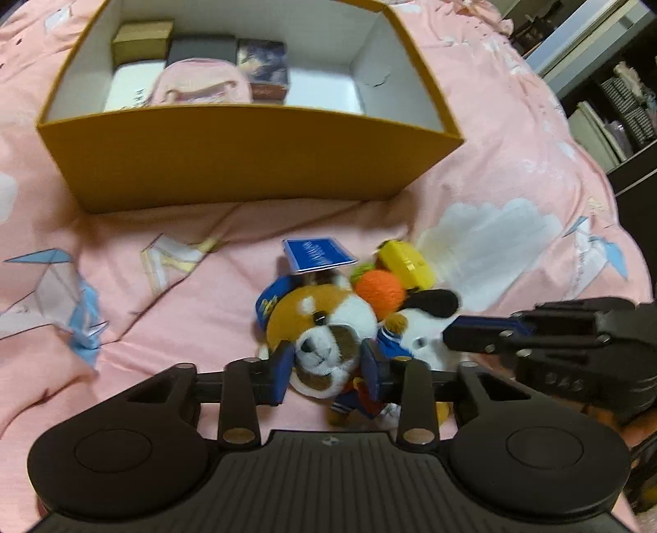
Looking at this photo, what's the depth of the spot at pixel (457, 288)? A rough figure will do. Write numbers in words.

Twenty-eight centimetres.

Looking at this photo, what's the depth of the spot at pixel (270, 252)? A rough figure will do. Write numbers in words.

Twenty-four centimetres.

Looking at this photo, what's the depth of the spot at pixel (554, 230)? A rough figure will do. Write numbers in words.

Twenty-four centimetres.

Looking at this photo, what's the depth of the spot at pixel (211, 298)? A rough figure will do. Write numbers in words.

Twenty-one centimetres.

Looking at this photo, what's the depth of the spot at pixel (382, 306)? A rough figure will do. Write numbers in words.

Twenty-four centimetres.

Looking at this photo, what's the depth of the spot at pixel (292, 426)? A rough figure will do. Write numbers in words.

Nineteen centimetres.

